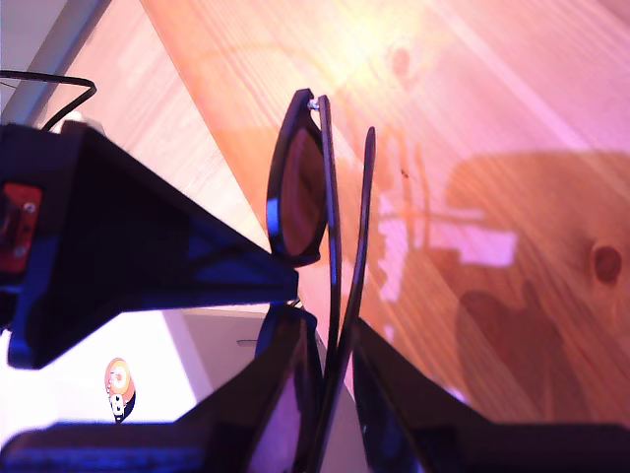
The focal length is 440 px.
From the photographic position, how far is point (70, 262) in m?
0.107

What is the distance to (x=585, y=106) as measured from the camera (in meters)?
0.216

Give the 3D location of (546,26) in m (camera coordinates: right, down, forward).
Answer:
(0.116, -0.109, 0.229)

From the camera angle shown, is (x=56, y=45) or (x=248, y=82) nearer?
(x=248, y=82)

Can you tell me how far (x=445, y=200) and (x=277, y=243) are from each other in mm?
129

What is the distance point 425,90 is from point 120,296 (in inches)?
8.26

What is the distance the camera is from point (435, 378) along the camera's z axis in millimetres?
240

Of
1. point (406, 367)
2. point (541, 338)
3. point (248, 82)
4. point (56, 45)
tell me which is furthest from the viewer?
point (56, 45)

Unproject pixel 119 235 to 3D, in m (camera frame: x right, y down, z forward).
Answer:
(-0.055, -0.001, 0.121)

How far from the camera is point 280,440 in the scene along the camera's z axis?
0.303 ft

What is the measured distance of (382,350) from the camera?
0.108m

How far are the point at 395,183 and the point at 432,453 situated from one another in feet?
0.701

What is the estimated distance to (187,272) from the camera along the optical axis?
13.6cm

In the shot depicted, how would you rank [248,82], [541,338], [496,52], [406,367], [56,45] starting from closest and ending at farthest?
[406,367]
[541,338]
[496,52]
[248,82]
[56,45]

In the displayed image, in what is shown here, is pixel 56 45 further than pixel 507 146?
Yes

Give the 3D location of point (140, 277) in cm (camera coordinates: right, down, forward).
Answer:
(-5.0, 1.1, 12.4)

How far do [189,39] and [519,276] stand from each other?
1.081ft

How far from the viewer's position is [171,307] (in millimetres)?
129

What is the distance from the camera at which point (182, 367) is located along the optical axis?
1.108 feet

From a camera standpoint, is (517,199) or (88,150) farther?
(517,199)

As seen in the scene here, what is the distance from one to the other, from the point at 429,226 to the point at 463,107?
68 millimetres

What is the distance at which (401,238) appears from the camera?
0.853 feet

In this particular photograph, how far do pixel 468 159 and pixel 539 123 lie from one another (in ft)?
0.125
